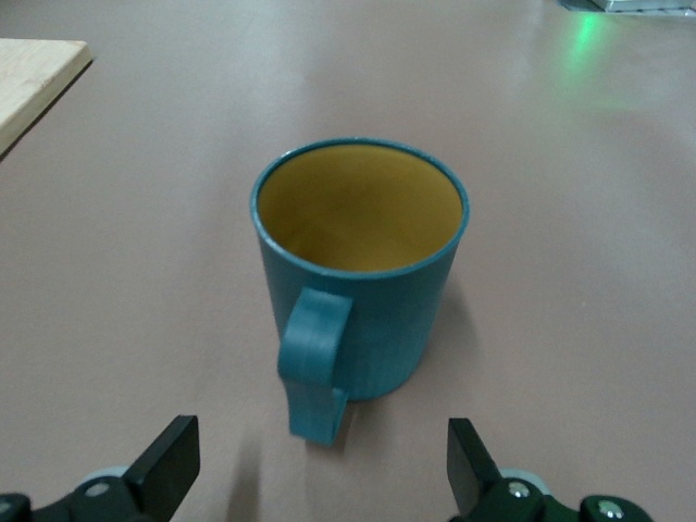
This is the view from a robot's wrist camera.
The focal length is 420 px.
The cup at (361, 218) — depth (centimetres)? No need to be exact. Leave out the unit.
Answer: 20
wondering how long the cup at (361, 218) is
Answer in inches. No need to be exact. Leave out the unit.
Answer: 4
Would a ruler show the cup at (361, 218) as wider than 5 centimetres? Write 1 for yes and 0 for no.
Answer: 1
